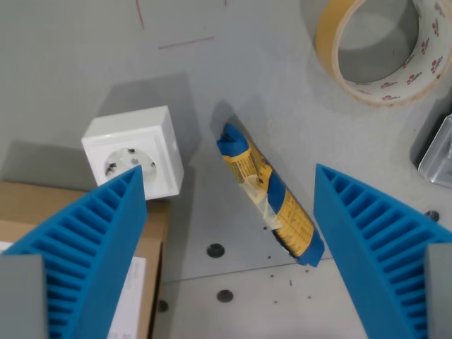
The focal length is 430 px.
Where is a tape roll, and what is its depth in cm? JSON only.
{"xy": [381, 49], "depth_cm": 33.8}
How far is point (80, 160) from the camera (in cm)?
37.3
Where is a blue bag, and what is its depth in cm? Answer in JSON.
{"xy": [267, 195], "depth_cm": 35.7}
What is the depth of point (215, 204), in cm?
39.8
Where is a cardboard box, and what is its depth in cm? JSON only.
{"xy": [42, 212], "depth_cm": 35.1}
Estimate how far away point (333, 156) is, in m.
0.379
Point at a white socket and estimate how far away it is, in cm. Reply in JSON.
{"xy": [134, 152], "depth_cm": 33.4}
